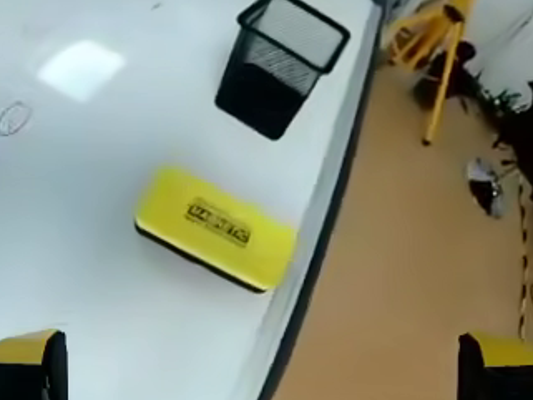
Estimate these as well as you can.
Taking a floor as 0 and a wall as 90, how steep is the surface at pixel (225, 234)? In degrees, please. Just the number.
3
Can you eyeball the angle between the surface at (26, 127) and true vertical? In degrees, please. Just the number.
90
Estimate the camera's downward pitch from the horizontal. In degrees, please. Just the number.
58
